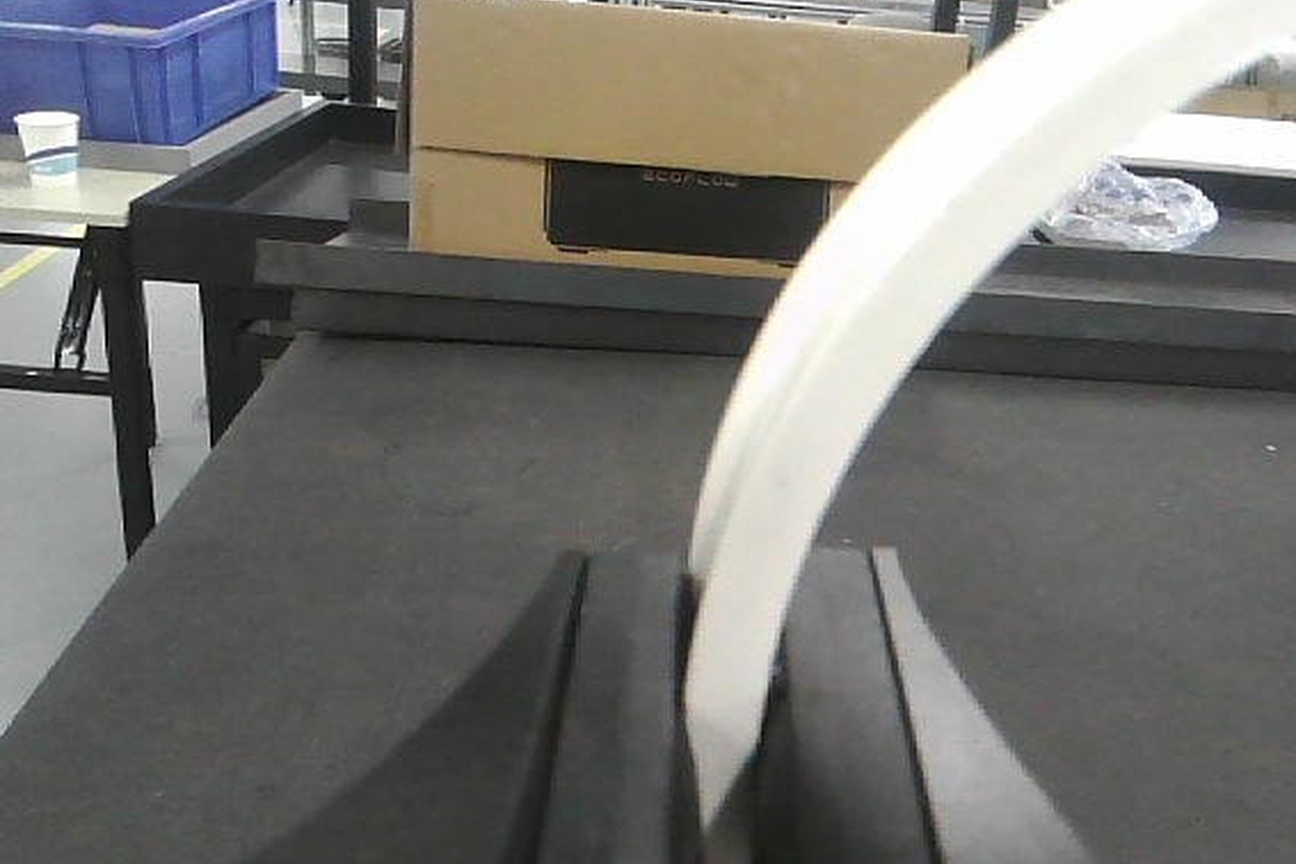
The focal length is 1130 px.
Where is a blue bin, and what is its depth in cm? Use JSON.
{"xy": [129, 46], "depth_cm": 136.9}
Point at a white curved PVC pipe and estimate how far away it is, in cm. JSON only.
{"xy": [963, 195], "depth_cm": 8.0}
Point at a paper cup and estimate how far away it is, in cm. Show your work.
Location: (49, 142)
Edge pixels: (46, 110), (46, 174)
Span in the image = 174 - 110 = 64 px
Actual span ≈ 7.4 cm
Distance from the camera = focal length * actual span / span in the image = 1130 * 7.4 / 64 = 130.7 cm
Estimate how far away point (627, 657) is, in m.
0.087
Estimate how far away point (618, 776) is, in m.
0.075
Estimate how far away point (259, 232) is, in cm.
127.2
